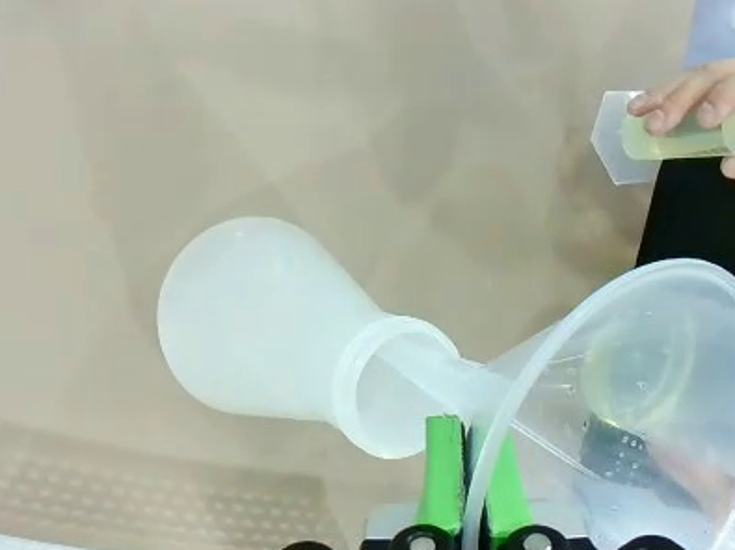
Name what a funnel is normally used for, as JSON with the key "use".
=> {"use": "guiding liquids or powders into narrow openings"}
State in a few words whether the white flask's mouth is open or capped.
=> Open, with no cap
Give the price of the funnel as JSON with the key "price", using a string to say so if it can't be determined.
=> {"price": "can't tell from the photo"}
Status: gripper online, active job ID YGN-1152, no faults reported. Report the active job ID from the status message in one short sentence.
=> The active job ID is YGN-1152.
What depth does the camera see the flask at (265, 335) at, in centimetres?
=> Roughly 26.6cm from the viewpoint.
From where this photo was taken, how far away is the worktop at (71, 112), in centimetres?
=> 30.9cm, roughly.
